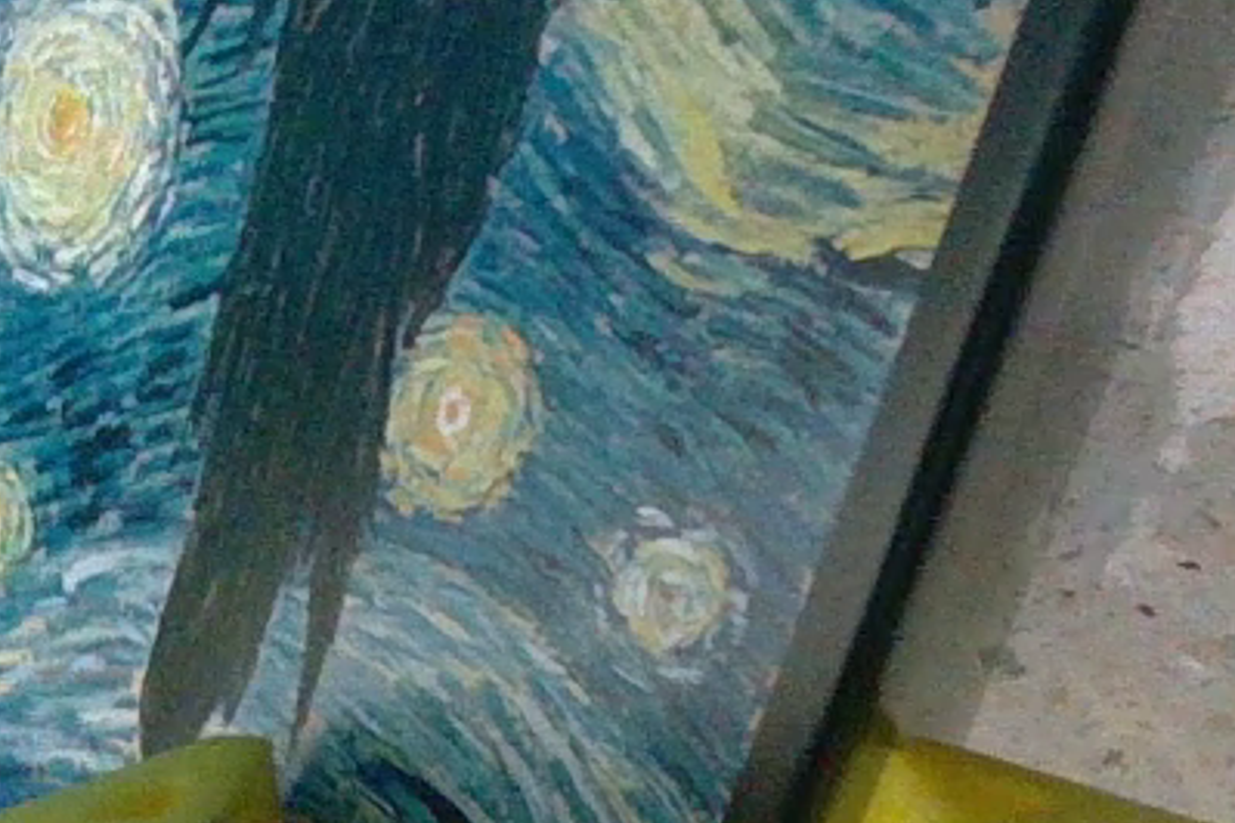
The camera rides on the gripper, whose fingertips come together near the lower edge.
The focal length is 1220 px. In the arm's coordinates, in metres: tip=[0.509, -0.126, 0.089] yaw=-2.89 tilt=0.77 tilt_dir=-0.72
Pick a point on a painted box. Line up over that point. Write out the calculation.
Painted box: at (177, 215)
Where the gripper would land: (567, 799)
Offset right in the picture ≈ -0.031 m
Offset up in the picture ≈ 0.048 m
Picture right, in the arm's axes = (cos(yaw), sin(yaw)) = (cos(-2.89), sin(-2.89)) = (-0.969, -0.249)
Picture up, in the arm's axes = (-sin(yaw), cos(yaw)) = (0.249, -0.969)
Move = offset right × picture right + offset up × picture up = -0.031 × (-0.969, -0.249) + 0.048 × (0.249, -0.969) = (0.042, -0.039) m
New position = tip + move = (0.509, -0.126) + (0.042, -0.039) = (0.551, -0.165) m
Length of the move = √(0.042² + (-0.039)²) = 0.057 m
Lined up before moving (within 0.02 m)? 0.057 ≥ 0.02, so no
